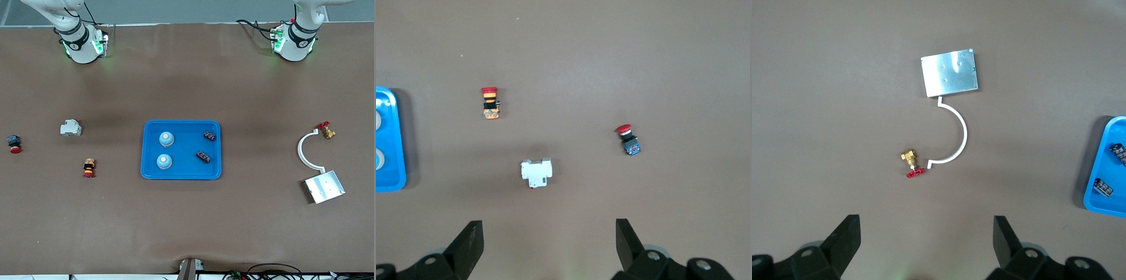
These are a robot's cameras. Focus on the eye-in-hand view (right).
Question: Say whether the spot at pixel (850,209) sits closer to the lens than the spot at pixel (1021,260) does. (yes/no)
Answer: no

Question: depth from camera for the red handle at (916,172)
Give it in inches. Roughly is fine.
Answer: Estimated at 24 in.

Question: Work out how far the spot at pixel (1076,253) is from the camera's viewpoint. Give it in inches. Roughly is fine.
Answer: That's 26 in.

Question: How far is the spot at pixel (1018,158) from where the picture was taken, in inches? Roughly is fine.
Answer: Roughly 25 in.

